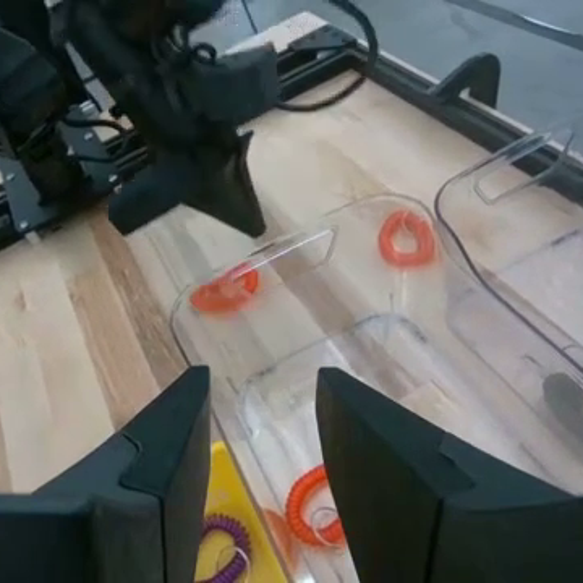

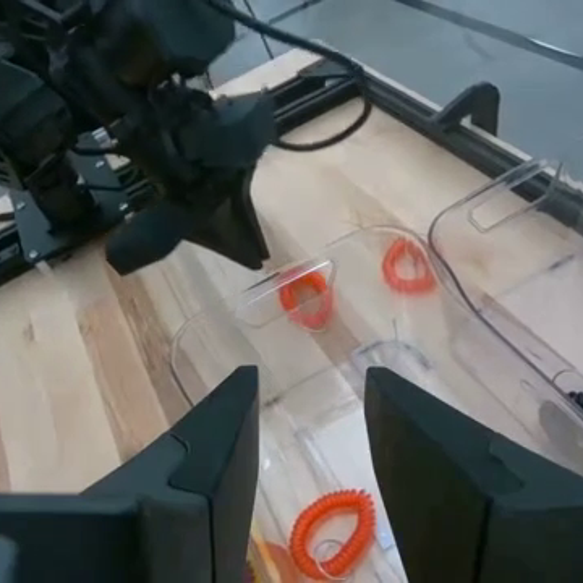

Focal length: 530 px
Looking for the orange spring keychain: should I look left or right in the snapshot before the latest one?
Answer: right
